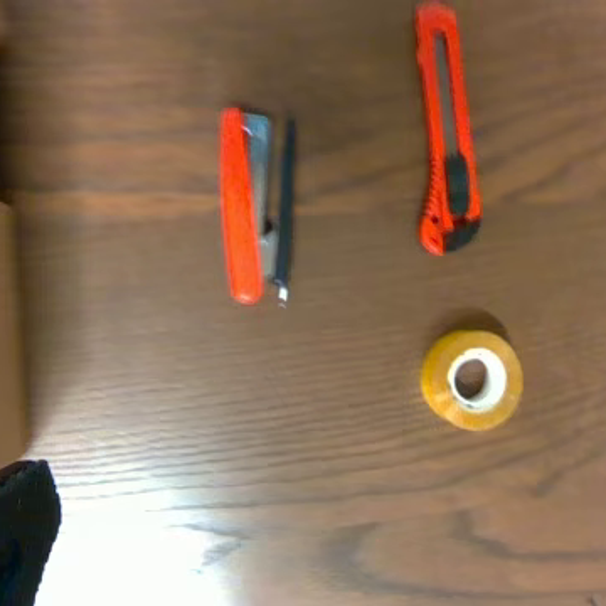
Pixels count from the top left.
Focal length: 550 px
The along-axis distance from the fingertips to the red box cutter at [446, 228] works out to 23.2 centimetres.
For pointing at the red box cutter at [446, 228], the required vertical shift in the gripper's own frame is down.
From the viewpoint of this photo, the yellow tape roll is 30.6 centimetres away.
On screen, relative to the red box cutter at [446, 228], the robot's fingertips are lower.
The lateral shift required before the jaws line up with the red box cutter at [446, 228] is 7.3 centimetres to the right.
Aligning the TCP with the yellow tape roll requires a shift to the right.
